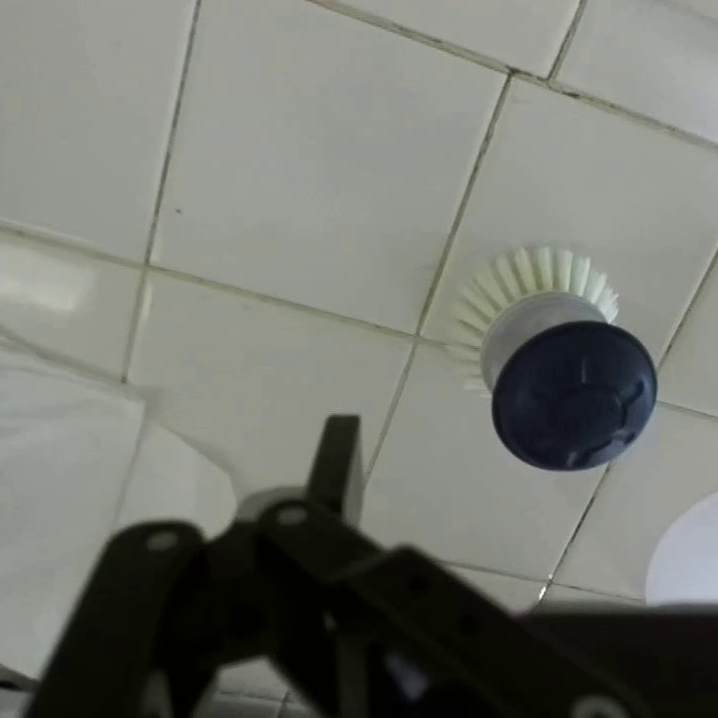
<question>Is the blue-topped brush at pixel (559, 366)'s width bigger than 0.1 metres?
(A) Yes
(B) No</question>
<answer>(B) No</answer>
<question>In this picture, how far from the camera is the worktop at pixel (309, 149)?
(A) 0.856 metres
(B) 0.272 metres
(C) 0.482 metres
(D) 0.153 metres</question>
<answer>(B) 0.272 metres</answer>
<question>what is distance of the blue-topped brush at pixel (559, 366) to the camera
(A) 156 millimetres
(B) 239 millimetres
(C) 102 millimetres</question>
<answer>(B) 239 millimetres</answer>
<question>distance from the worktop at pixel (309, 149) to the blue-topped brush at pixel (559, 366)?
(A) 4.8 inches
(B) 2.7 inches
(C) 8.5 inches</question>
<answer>(A) 4.8 inches</answer>
